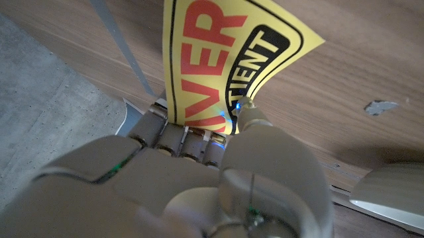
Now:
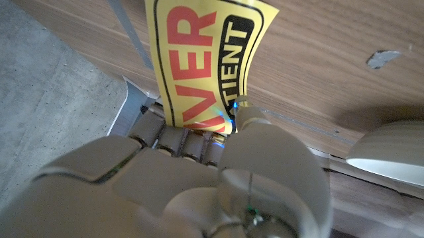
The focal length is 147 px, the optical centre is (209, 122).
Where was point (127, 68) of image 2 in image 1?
[128, 92]
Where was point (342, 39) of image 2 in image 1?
[338, 87]
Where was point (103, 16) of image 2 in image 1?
[108, 48]
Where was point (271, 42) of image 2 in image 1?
[271, 84]
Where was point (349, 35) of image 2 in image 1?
[346, 85]
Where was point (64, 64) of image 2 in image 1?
[66, 86]
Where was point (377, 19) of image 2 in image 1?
[372, 74]
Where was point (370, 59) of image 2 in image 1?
[367, 107]
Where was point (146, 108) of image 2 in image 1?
hidden
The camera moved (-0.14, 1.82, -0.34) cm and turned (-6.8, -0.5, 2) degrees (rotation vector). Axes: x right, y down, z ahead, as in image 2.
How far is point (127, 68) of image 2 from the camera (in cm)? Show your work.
Match in image 1: (128, 92)
Lens distortion: small
With the camera's turn undone = (128, 92) rotated by (6.8, 0.5, -2) degrees = (126, 76)
Parallax in y = 76 - 68 = 8 px, too small to triangulate
Depth ≈ 37.4 cm
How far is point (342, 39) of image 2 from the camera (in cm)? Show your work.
Match in image 1: (338, 87)
Lens distortion: small, but non-square pixels can throw off triangulation
Depth ≈ 12.0 cm
